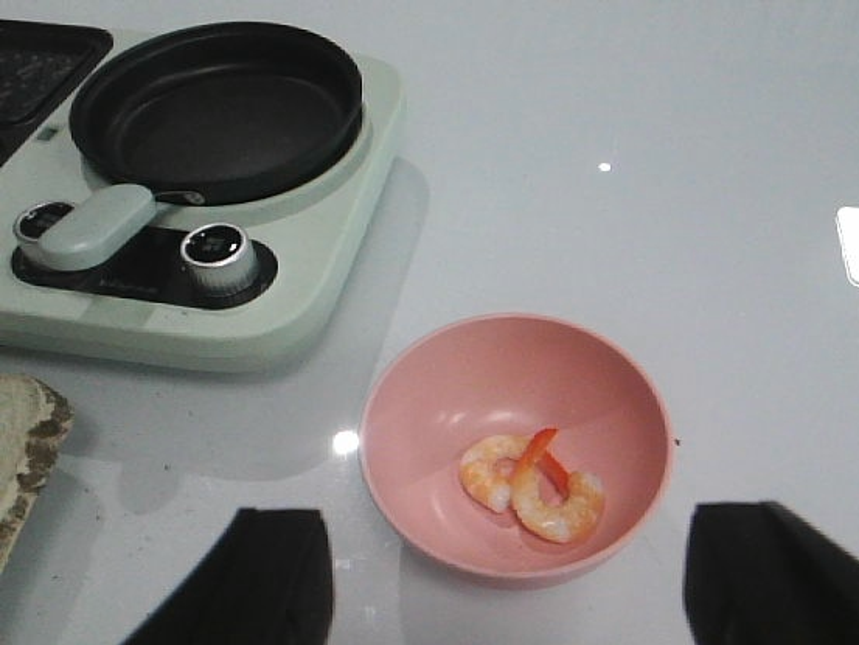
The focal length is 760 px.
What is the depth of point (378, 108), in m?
0.472
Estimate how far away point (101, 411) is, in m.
0.399
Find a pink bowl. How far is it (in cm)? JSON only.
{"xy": [485, 376], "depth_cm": 37.4}
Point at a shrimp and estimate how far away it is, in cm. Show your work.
Position in the image: (485, 481)
Opposite edges: (462, 459), (508, 473)
Size in pixels = sqrt((508 - 462)**2 + (473 - 459)**2) = 48 px
Physical size ~ 2.3 cm
Distance from the camera = focal length * physical size / size in pixels = 760 * 2.3 / 48 = 36.4 cm
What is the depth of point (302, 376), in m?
0.415
